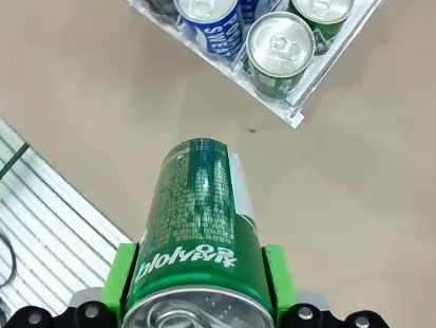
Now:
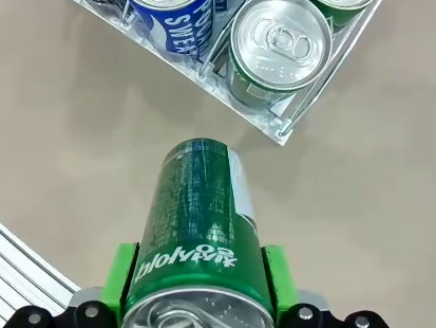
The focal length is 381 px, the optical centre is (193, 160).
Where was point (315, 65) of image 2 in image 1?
[302, 61]
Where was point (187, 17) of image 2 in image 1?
[220, 28]
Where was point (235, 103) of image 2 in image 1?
[258, 93]
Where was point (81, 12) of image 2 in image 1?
[144, 19]
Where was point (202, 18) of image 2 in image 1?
[231, 29]
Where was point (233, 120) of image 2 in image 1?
[256, 106]
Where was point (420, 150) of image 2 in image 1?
[410, 138]
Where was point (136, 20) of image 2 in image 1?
[185, 29]
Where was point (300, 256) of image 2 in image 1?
[307, 218]
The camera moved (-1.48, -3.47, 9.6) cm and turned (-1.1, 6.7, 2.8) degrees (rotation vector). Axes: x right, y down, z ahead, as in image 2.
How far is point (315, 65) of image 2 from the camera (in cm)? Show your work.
In image 1: (302, 61)
Lens distortion: too large to triangulate
Depth ~ 18.2 cm
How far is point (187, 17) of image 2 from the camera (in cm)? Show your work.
In image 1: (220, 28)
Lens distortion: too large to triangulate
Depth ~ 20.2 cm
